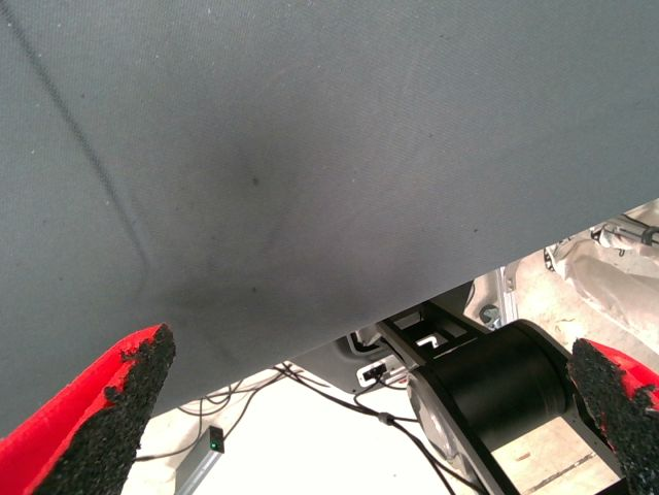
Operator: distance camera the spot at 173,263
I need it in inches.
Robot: 6.0 in.
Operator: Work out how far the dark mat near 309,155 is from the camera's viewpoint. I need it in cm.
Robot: 15.2 cm.
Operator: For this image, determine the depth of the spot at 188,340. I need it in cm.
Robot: 16.6 cm.
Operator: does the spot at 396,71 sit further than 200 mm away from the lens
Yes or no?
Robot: No.
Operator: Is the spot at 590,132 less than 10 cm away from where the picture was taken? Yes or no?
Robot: No.
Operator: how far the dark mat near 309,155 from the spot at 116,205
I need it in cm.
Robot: 7.1 cm.
